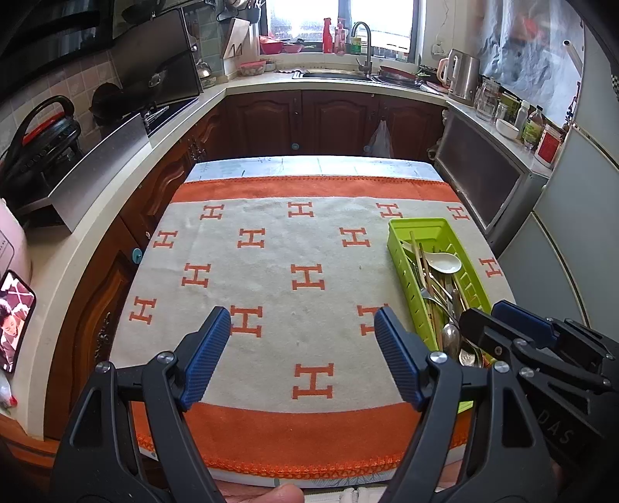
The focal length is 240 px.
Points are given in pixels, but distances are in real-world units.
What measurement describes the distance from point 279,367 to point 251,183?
0.38 meters

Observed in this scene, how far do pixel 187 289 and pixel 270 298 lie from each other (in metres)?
0.13

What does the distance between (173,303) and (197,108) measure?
26.73 inches

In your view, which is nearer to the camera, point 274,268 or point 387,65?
point 274,268

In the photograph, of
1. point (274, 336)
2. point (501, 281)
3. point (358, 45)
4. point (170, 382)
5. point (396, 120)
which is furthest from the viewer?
point (358, 45)

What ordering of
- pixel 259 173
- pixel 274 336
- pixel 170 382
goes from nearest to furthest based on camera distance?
pixel 170 382 → pixel 274 336 → pixel 259 173

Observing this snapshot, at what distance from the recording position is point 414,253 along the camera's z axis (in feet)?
1.15

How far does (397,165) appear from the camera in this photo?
0.57 m

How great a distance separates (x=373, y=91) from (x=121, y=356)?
1.22m

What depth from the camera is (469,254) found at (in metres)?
0.37

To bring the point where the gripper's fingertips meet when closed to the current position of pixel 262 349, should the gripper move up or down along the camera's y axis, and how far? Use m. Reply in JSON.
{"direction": "down", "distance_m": 0.098}

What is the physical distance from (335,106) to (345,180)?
66.8cm

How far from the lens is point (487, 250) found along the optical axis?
0.37m

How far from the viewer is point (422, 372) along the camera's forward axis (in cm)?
6.6

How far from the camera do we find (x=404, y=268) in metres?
0.32

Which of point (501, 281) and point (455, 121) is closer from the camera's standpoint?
point (501, 281)

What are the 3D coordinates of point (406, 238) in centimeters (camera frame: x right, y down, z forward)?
(17.7, -0.8, 38.1)

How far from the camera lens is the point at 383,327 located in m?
0.10

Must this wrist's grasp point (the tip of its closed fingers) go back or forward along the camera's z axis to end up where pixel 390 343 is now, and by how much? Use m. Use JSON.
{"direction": "back", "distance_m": 0.038}

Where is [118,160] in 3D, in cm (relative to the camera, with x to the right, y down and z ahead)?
(-42.2, -18.8, 39.9)

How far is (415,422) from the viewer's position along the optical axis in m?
0.20

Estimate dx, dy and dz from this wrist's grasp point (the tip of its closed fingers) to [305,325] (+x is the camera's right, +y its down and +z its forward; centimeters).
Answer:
(0.4, 7.1, 16.4)

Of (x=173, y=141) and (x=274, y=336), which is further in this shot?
(x=173, y=141)

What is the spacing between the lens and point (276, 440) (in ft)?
0.64

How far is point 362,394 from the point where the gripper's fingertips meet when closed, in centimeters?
18.7

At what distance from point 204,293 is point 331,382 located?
0.21 m

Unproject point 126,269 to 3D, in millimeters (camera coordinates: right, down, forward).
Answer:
(-387, 58, 415)
